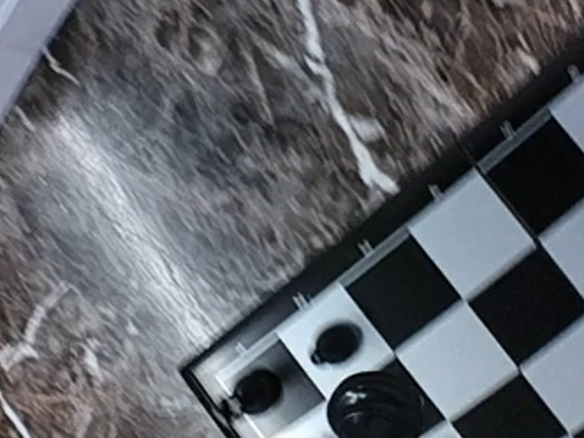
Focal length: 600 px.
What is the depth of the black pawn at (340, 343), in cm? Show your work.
Real span ≈ 1.6 cm
Edges: (315, 343), (359, 343)
Span in pixels = 359 - 315 = 44 px
Distance from the camera = focal length * real span / span in pixels = 600 * 1.6 / 44 = 21.8 cm
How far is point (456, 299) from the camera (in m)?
0.21
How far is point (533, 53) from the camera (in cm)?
21.9
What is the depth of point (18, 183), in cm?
27.4
